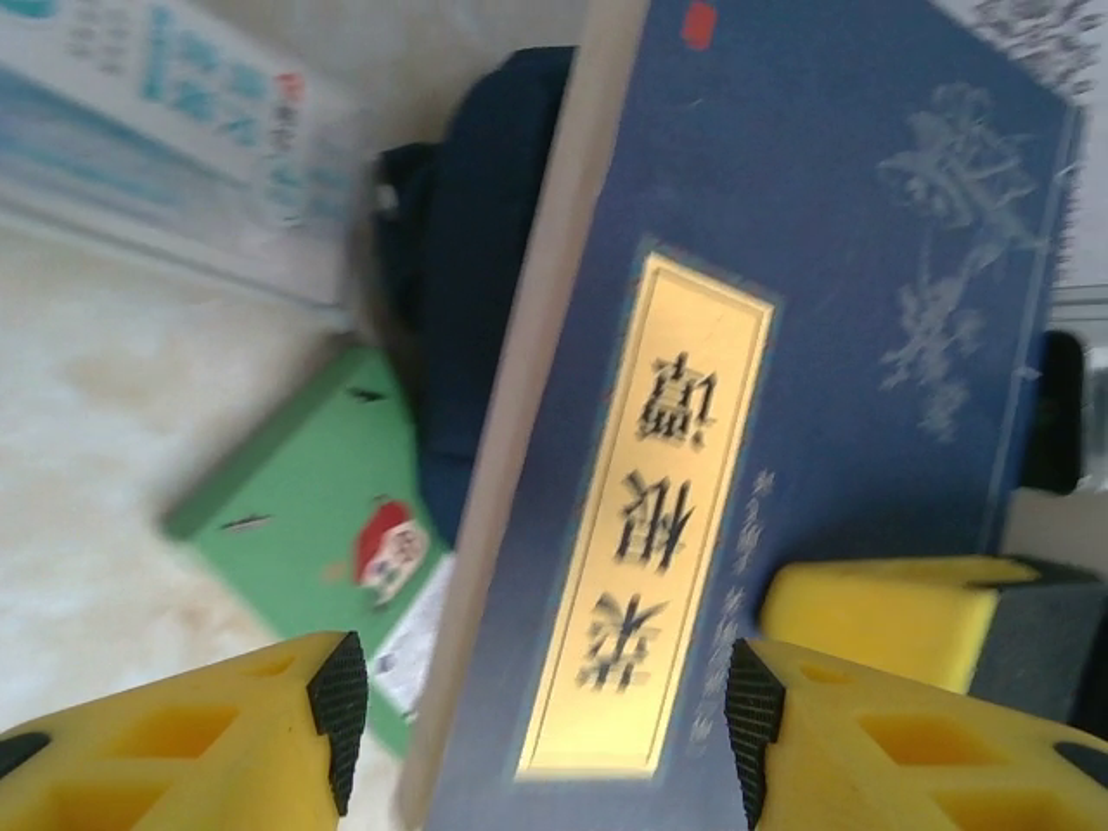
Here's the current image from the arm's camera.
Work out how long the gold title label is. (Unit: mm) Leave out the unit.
94
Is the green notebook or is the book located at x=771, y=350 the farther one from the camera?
green notebook
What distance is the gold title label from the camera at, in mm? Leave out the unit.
127
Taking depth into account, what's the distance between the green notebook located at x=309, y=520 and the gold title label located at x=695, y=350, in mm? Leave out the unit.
149
